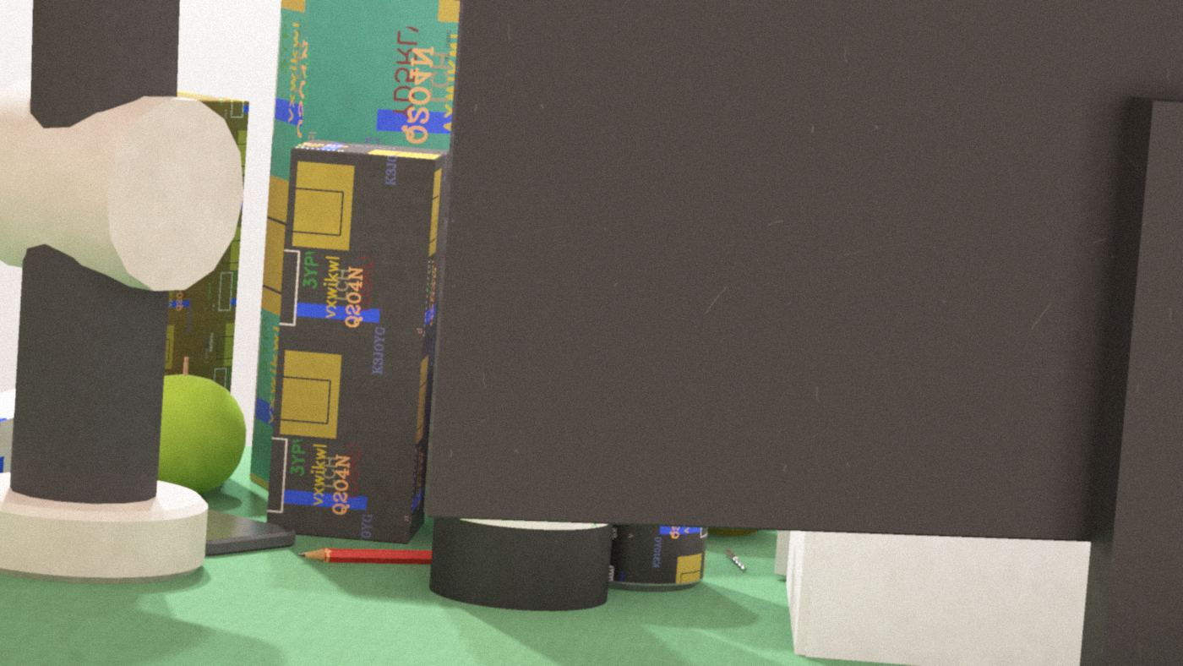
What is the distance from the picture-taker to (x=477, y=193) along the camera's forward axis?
153.7cm

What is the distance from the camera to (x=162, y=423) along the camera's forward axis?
210.4 centimetres

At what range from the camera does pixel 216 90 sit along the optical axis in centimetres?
267.4

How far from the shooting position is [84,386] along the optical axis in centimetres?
187.3

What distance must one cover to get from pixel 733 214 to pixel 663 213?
2.9 cm

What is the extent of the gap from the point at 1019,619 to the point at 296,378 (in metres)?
0.43

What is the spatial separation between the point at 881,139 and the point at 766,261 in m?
0.07

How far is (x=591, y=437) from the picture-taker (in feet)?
5.12

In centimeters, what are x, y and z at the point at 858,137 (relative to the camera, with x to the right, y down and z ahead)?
(10.7, -7.9, 156.8)

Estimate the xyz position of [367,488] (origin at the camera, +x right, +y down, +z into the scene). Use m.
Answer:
(-0.117, 0.081, 2.033)

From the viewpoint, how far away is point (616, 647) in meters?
1.80

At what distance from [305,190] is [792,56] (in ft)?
1.69

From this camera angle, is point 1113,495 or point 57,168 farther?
point 57,168

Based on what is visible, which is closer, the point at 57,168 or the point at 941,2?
the point at 941,2

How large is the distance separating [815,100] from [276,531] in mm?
539

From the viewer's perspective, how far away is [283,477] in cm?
203.6

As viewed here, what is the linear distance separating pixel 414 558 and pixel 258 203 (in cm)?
74.5

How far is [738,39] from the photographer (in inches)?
61.09

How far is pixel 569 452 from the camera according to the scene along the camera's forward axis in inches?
61.36

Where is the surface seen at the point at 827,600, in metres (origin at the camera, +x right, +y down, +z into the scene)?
(0.110, 0.124, 1.814)
